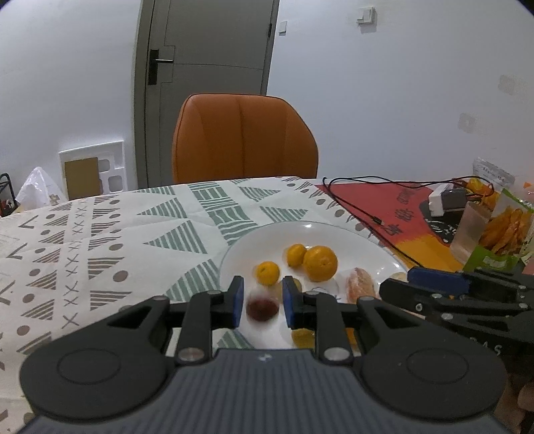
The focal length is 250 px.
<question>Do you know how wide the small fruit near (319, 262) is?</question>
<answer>3.7 cm.</answer>
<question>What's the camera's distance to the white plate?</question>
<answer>28.1 cm.</answer>
